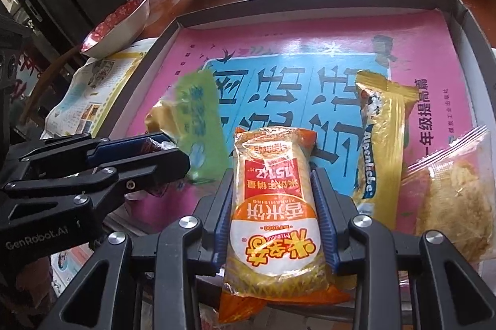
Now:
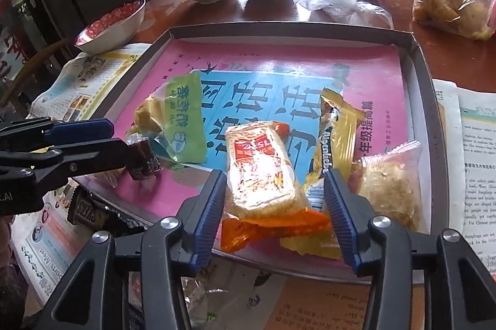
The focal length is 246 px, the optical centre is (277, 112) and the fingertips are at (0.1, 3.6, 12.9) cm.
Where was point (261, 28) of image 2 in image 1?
[281, 3]
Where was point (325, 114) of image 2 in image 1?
[364, 107]
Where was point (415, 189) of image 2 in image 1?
[492, 200]
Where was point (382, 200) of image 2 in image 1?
[457, 226]
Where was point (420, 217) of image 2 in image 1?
[494, 234]
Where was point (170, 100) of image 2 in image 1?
[182, 105]
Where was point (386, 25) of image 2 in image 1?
out of view
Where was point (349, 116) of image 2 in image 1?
[394, 106]
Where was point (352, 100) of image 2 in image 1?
[402, 79]
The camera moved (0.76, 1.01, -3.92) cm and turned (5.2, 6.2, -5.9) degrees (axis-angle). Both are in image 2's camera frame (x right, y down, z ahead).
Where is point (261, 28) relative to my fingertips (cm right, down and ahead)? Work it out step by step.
Match in image 1: (281, 3)
Lens distortion: small
With the camera's turn undone = (281, 3) rotated by (-5.2, -6.2, 5.9) degrees = (264, 28)
Shift in x = 264 - 261 = 3 px, too small to triangulate
Estimated depth: about 27.0 cm
Right of the camera: about -1.9 cm
Down from the camera: about -9.6 cm
From the fingertips = (right, down, depth) - fingertips = (-1.9, -9.6, 27.0) - (0.1, 3.6, 12.9) = (-2.0, -13.2, 14.1) cm
Between the fingers? no
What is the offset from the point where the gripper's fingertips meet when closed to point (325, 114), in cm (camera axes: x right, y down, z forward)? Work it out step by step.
Match in image 1: (364, 107)
Lens distortion: too large to triangulate
Estimated depth: about 17.1 cm
Right of the camera = (x - centre x) * depth / focal length = (325 - 277) * 17.1 / 246 = 3.3 cm
Down from the camera = (y - centre y) * depth / focal length = (114 - 112) * 17.1 / 246 = 0.1 cm
From the fingertips = (right, down, depth) - fingertips = (3.3, 0.1, 17.1) - (0.1, 3.6, 12.9) = (3.2, -3.5, 4.2) cm
Between the fingers? no
